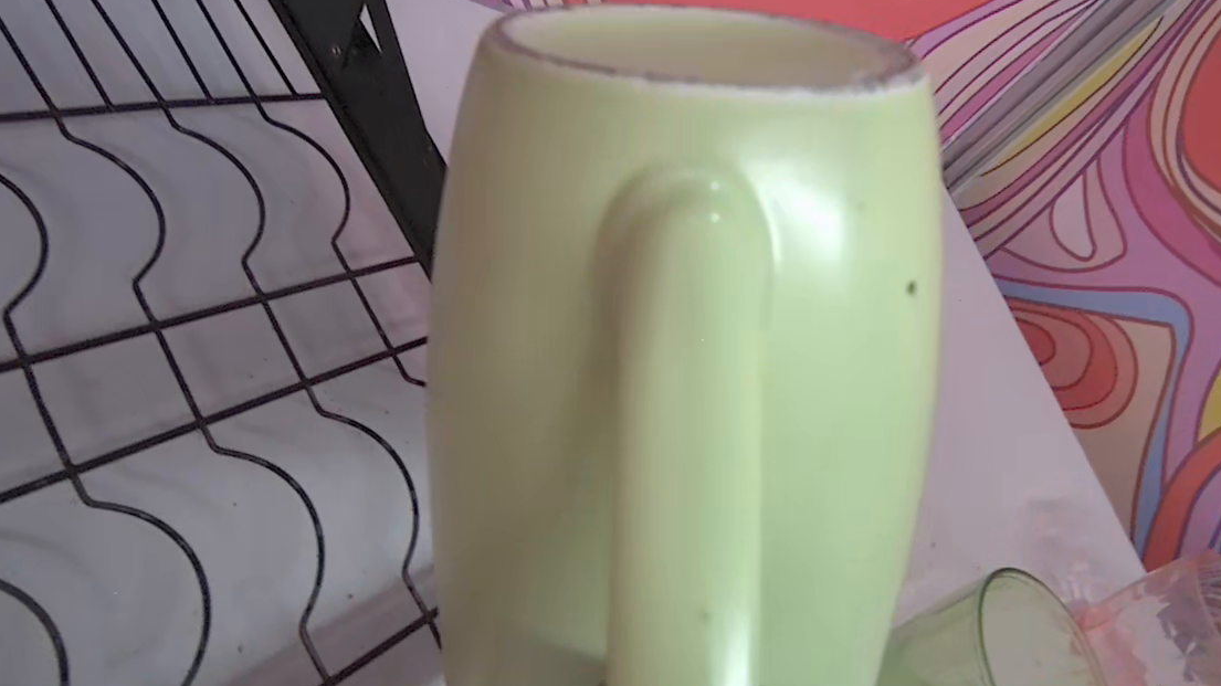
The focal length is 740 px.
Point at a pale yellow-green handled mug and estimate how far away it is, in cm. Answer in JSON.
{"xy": [687, 250], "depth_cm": 6.9}
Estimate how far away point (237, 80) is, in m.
0.318
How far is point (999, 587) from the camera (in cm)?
33.7
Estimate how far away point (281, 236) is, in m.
0.288
